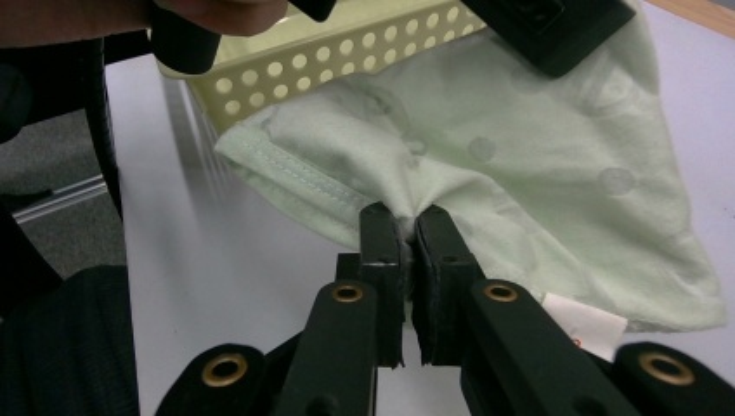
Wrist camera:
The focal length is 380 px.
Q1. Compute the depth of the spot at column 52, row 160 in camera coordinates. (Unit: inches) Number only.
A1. 49

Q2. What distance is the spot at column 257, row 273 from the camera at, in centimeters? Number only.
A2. 21

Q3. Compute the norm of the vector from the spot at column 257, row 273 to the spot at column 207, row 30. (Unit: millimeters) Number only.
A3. 128

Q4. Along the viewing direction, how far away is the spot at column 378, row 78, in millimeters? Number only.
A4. 123

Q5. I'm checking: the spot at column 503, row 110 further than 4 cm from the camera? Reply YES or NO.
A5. YES.

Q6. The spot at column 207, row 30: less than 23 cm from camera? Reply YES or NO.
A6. YES.

